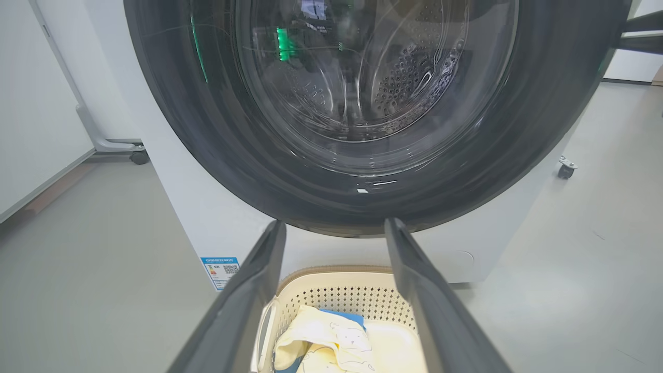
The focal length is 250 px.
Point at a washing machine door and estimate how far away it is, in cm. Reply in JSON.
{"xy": [362, 202], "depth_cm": 36.5}
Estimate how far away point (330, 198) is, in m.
0.361
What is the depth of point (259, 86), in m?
0.316
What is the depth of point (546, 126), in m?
0.289
